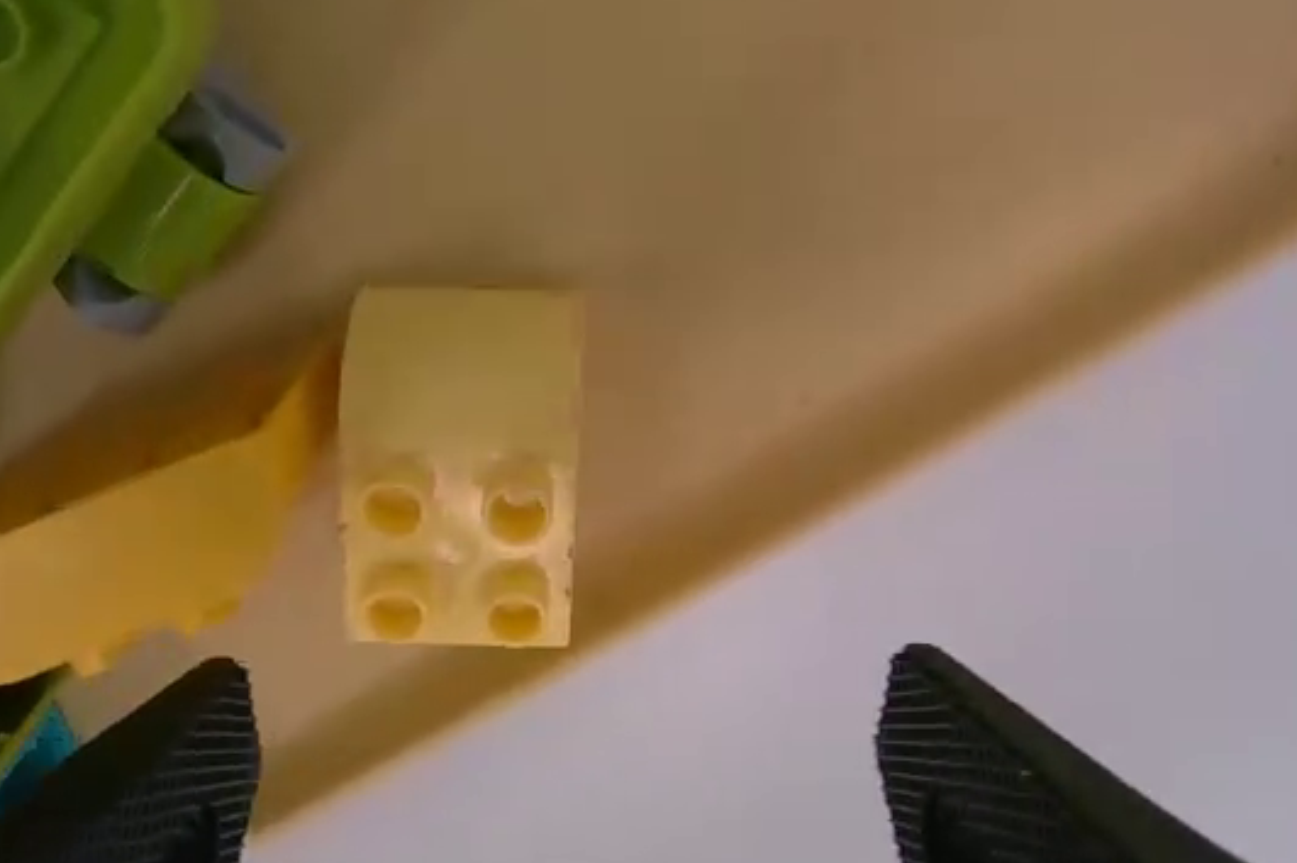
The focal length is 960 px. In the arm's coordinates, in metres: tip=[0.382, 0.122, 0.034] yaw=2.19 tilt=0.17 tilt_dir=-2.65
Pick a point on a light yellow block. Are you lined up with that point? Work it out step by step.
Light yellow block: pixel (457, 376)
Spot straight below the gripper: (565, 541)
Error right in the picture ≈ -0.014 m
Error up in the picture ≈ 0.022 m
Picture right, in the arm's axes = (cos(yaw), sin(yaw)) = (cos(2.19), sin(2.19)) = (-0.580, 0.814)
Picture up, in the arm's axes = (-sin(yaw), cos(yaw)) = (-0.814, -0.580)
Move = error right × picture right + error up × picture up = -0.014 × (-0.580, 0.814) + 0.022 × (-0.814, -0.580) = (-0.010, -0.024) m
New position = tip + move = (0.382, 0.122) + (-0.010, -0.024) = (0.372, 0.098) m
Length of the move = √((-0.010)² + (-0.024)²) = 0.026 m
Lined up (within 0.02 m)? 0.026 ≥ 0.02, so no
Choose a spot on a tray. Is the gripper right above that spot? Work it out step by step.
Tray: pixel (883, 81)
Spot straight below the gripper: (565, 541)
Error right in the picture ≈ 0.045 m
Error up in the picture ≈ 0.059 m
Picture right, in the arm's axes = (cos(yaw), sin(yaw)) = (cos(2.19), sin(2.19)) = (-0.580, 0.814)
Picture up, in the arm's axes = (-sin(yaw), cos(yaw)) = (-0.814, -0.580)
Move = error right × picture right + error up × picture up = 0.045 × (-0.580, 0.814) + 0.059 × (-0.814, -0.580) = (-0.074, 0.002) m
New position = tip + move = (0.382, 0.122) + (-0.074, 0.002) = (0.308, 0.124) m
Length of the move = √((-0.074)² + 0.002²) = 0.074 m
Lined up (within 0.02 m)? 0.074 ≥ 0.02, so no
